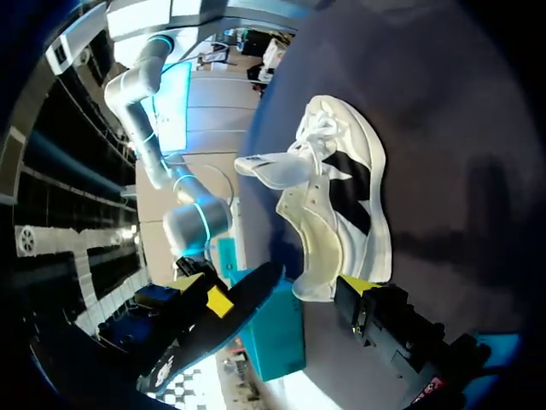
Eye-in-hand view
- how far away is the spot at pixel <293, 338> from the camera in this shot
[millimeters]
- 393 millimeters
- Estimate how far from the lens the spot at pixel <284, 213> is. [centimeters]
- 22.6 centimeters
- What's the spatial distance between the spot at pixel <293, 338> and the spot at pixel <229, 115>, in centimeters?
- 266.1 centimeters
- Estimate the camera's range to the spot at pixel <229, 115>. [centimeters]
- 232.6 centimeters
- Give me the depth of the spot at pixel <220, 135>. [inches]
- 84.9 inches
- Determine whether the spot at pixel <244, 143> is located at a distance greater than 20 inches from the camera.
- yep
